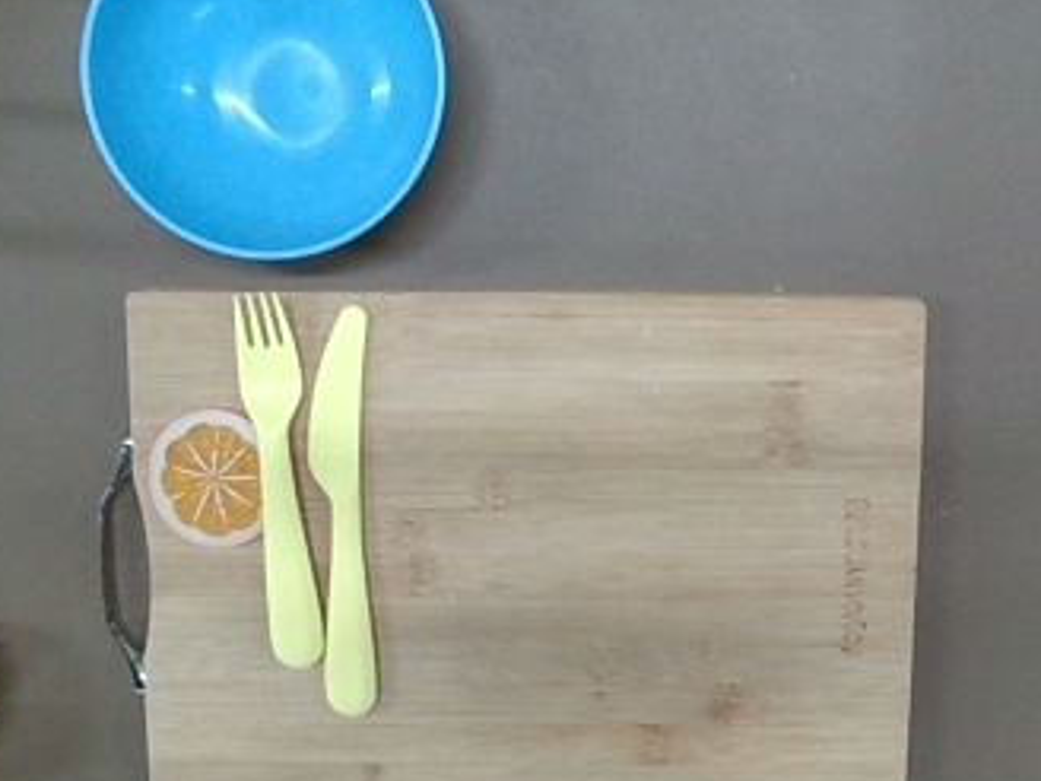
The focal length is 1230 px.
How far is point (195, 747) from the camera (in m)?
0.527
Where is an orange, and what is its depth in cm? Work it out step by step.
Pixel: (204, 455)
Edge pixels: (204, 411), (204, 544)
Span in the image = 544 - 411 = 133 px
Real span ≈ 5.6 cm
Distance from the camera = focal length × real span / span in the image = 1230 × 5.6 / 133 = 51.8 cm
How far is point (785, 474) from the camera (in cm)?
51.3
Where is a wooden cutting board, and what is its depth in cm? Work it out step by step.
Pixel: (642, 512)
Edge pixels: (150, 565), (912, 565)
Span in the image = 912 - 150 = 762 px
Real span ≈ 32.0 cm
Distance from the camera = focal length × real span / span in the image = 1230 × 32.0 / 762 = 51.7 cm
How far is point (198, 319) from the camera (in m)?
0.499
